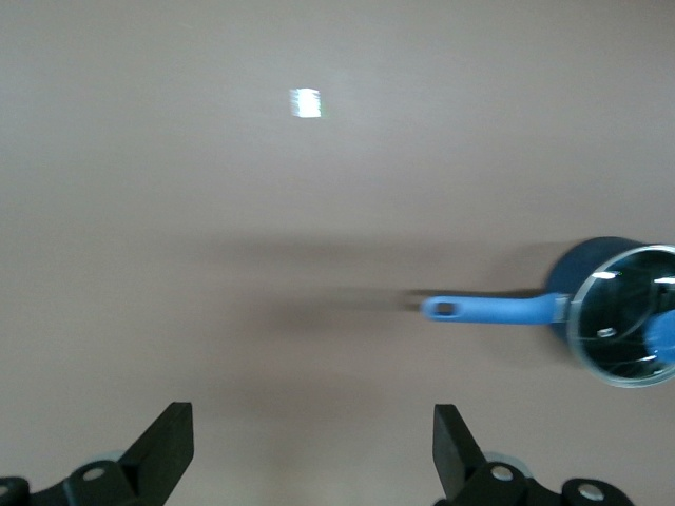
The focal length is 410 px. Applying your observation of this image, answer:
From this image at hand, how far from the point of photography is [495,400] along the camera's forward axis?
57.6 centimetres

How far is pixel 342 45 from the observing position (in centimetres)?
47.1

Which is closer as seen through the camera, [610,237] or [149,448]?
[149,448]

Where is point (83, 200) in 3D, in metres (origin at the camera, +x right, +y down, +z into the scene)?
(-0.322, -0.071, 0.507)

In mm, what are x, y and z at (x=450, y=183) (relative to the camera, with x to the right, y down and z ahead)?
(137, -92, 508)

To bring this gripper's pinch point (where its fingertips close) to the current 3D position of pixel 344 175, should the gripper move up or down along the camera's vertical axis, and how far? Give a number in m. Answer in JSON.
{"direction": "up", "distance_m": 0.163}

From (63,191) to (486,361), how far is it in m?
0.594

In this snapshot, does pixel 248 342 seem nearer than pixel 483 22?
No

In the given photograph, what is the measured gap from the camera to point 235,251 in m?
0.524

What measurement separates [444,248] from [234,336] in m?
0.302

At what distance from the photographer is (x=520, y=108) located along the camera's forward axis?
1.603 ft

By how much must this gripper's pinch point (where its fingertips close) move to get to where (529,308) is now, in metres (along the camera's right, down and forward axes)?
(0.226, -0.004, 0.299)

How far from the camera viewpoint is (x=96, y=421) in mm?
578

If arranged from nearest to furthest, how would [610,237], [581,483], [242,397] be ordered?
1. [581,483]
2. [610,237]
3. [242,397]

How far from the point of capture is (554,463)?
601 mm

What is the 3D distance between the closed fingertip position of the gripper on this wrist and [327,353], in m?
0.400

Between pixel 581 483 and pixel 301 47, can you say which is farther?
pixel 301 47

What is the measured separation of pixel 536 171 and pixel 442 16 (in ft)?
0.707

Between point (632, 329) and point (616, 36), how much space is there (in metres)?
0.344

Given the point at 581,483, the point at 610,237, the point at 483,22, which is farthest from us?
the point at 610,237

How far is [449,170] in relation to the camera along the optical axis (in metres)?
0.504

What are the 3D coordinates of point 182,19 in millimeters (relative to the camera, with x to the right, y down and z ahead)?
(-180, -272, 463)

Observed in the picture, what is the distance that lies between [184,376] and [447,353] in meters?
0.365

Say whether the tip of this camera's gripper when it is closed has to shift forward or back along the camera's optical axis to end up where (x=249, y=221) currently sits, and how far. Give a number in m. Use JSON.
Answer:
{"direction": "forward", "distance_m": 0.351}

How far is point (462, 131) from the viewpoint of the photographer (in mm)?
494

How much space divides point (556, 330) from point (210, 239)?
1.509ft

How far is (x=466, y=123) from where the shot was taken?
492 mm
